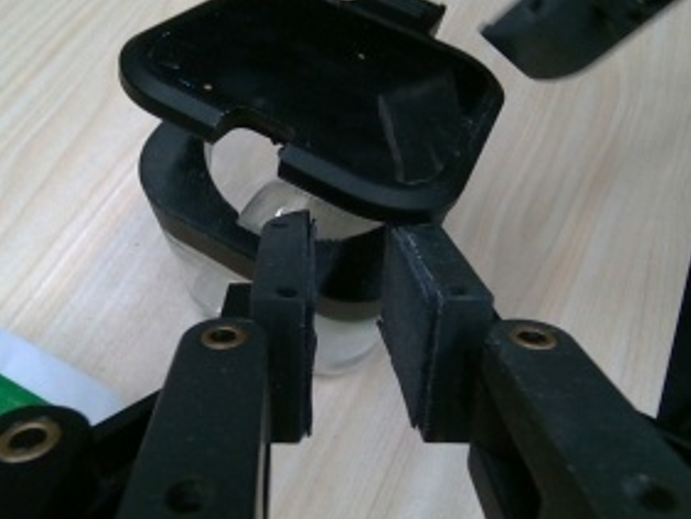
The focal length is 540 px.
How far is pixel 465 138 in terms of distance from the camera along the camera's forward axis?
12.5 cm

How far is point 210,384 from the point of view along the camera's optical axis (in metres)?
0.064

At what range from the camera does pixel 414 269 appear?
0.091 meters

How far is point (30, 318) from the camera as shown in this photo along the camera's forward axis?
189mm

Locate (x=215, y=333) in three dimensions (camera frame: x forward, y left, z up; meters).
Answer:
(0.074, 0.018, -0.010)

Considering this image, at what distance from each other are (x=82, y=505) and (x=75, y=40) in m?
0.252

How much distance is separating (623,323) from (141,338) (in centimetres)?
18.5

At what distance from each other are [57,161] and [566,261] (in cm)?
21.6

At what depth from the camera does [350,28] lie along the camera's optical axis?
5.37 inches

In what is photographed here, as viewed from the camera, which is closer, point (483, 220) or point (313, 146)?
point (313, 146)

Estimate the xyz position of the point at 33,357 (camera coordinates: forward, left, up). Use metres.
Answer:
(0.144, 0.088, -0.028)

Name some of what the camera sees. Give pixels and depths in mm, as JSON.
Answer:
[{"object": "collar", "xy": [185, 195], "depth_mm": 123}, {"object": "lid", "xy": [320, 84], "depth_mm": 122}]

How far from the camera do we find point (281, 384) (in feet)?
0.262

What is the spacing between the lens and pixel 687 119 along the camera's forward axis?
0.880 feet

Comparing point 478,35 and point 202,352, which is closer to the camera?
point 202,352

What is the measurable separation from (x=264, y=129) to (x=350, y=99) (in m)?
0.022

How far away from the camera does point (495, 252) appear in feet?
0.730

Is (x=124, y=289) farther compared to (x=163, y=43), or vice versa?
(x=124, y=289)
